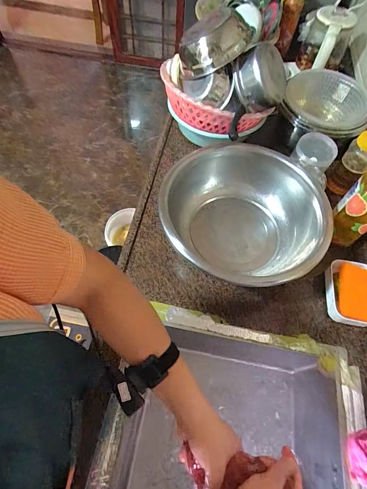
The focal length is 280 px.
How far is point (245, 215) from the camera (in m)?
0.614
